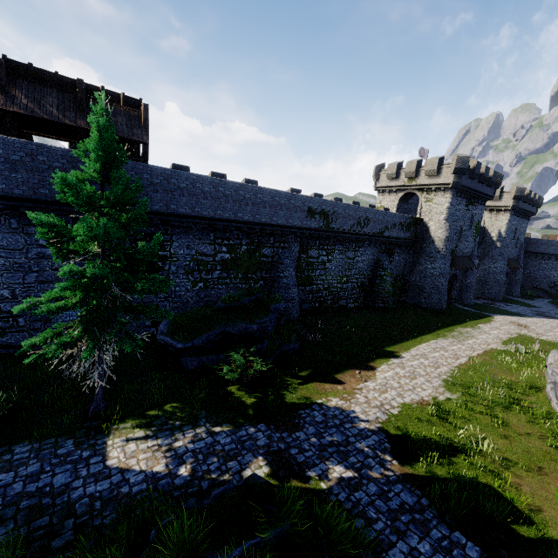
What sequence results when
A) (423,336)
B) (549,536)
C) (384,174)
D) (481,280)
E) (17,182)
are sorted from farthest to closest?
1. (481,280)
2. (384,174)
3. (423,336)
4. (17,182)
5. (549,536)

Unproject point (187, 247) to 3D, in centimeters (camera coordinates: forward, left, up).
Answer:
(1848, 604, 211)

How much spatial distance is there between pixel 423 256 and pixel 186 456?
3261 centimetres

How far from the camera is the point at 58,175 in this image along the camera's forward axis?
792 cm

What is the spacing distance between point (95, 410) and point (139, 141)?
1334 centimetres

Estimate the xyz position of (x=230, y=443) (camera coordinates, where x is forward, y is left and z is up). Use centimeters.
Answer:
(959, 166, -565)

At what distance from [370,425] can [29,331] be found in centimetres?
1746

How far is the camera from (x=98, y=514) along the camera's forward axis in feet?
23.5

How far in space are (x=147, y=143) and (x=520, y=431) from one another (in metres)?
22.4

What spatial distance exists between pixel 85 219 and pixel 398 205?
36165 millimetres

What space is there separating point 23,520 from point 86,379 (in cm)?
630

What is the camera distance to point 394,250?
32281 mm

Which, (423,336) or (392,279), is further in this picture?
(392,279)

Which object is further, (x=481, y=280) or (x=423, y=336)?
(x=481, y=280)

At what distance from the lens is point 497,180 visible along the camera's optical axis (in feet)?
116

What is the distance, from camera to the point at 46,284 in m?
14.7

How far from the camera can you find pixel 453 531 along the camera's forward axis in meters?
7.46

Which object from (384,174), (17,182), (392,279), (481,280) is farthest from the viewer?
(481,280)

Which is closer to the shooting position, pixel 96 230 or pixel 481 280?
pixel 96 230

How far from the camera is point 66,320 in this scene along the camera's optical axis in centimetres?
1488

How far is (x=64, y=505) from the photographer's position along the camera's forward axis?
7.29 meters

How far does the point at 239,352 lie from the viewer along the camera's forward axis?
1406cm

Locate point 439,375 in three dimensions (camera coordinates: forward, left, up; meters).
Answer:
(16.16, -9.32, -5.58)
